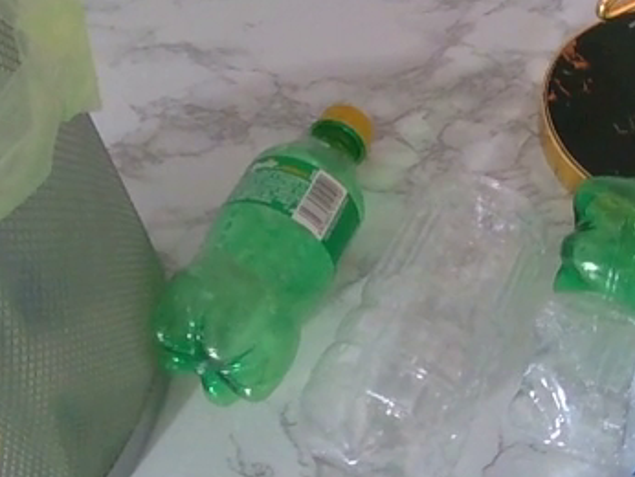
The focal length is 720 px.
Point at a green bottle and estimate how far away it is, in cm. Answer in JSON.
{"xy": [228, 318], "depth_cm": 28.5}
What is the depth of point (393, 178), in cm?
39.0
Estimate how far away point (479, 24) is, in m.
0.459
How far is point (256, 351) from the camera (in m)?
0.286
